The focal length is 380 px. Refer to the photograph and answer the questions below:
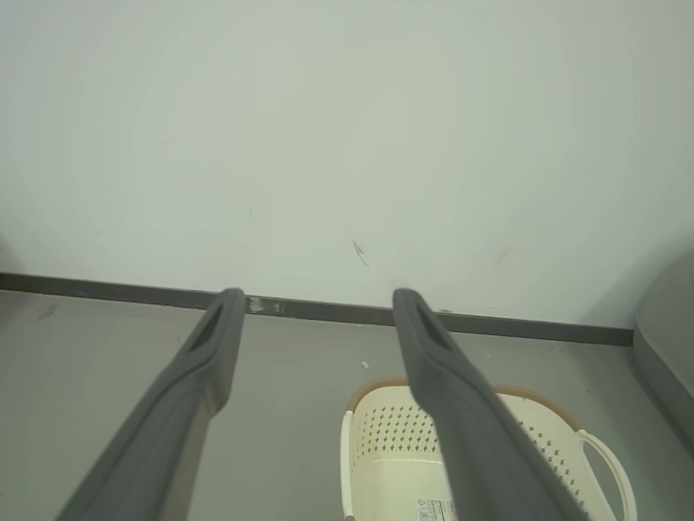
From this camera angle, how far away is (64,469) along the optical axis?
49.0 centimetres

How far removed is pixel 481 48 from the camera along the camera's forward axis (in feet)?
1.623

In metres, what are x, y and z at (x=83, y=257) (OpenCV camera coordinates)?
(-0.519, -0.006, 0.711)

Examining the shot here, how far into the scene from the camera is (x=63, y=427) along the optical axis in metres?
0.536

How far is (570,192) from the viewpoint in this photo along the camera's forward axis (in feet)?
2.007

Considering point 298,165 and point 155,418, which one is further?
point 298,165

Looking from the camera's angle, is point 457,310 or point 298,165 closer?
point 298,165

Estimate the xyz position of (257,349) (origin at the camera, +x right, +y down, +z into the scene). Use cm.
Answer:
(-16.6, 16.7, 70.0)

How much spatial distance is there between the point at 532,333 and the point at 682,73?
49.6 centimetres

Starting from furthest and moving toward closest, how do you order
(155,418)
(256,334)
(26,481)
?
1. (256,334)
2. (26,481)
3. (155,418)

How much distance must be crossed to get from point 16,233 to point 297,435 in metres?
0.654

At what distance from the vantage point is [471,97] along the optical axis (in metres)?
0.532

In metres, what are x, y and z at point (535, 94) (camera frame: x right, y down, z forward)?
(0.261, -0.230, 0.527)

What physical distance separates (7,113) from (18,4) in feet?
0.567

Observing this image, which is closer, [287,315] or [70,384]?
[70,384]

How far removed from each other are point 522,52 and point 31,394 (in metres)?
0.888

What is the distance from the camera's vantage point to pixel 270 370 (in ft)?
2.183

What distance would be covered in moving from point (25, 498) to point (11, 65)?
1.986ft

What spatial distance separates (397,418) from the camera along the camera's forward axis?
20.38 inches

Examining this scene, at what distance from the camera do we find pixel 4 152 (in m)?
0.586

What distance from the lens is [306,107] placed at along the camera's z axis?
0.543 meters

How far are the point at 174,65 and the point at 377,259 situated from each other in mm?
448

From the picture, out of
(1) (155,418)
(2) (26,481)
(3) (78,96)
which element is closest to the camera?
(1) (155,418)
